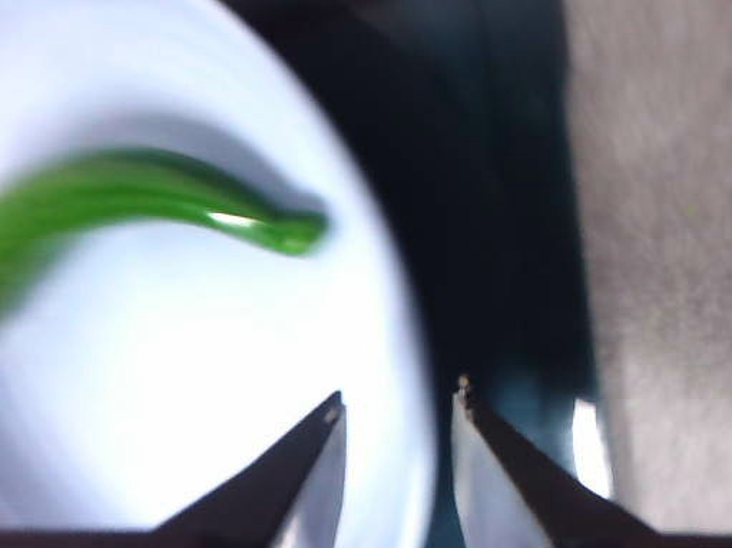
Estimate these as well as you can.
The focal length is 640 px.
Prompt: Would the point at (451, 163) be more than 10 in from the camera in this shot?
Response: No.

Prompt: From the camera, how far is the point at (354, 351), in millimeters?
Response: 162 mm.

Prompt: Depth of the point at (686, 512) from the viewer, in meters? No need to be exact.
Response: 0.14 m.

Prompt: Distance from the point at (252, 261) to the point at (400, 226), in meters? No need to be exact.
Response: 0.04 m.

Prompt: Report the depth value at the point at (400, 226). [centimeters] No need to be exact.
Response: 15 cm.

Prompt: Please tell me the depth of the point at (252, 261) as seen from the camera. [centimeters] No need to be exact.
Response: 17 cm.

